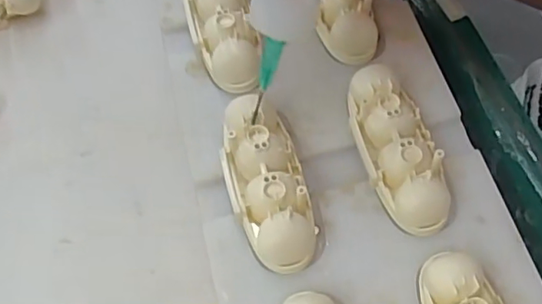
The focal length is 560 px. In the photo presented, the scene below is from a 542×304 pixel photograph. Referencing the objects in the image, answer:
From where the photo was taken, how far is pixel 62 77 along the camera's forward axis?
0.260 m

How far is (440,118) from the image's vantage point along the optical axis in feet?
0.672

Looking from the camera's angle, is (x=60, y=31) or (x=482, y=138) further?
(x=60, y=31)

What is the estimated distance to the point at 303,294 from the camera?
0.548ft

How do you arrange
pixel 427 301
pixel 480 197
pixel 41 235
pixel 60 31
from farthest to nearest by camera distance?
pixel 60 31 > pixel 41 235 > pixel 480 197 > pixel 427 301

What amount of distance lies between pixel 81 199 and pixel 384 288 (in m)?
0.122

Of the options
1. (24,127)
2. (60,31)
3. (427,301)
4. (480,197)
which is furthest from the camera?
(60,31)

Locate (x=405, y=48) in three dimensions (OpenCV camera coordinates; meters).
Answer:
(0.054, -0.040, 0.220)

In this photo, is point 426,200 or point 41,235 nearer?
point 426,200

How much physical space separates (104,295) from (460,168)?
13.3 centimetres

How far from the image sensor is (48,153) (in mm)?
237

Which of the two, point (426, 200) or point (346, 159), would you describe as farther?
point (346, 159)

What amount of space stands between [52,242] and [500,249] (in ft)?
0.526

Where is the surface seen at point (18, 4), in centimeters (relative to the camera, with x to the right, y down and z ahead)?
(-10.8, -6.3, 26.1)

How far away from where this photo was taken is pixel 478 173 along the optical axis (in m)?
0.190

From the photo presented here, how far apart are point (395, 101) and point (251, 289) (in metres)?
0.079

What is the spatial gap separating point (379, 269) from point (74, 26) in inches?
7.16

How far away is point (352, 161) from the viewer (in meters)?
0.200

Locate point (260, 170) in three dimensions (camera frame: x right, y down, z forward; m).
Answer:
(-0.003, 0.006, 0.188)

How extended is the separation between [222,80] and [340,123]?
47 mm

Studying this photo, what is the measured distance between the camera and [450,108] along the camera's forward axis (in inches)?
8.09

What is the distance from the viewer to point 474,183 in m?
0.188

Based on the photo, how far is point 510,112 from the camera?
0.733ft
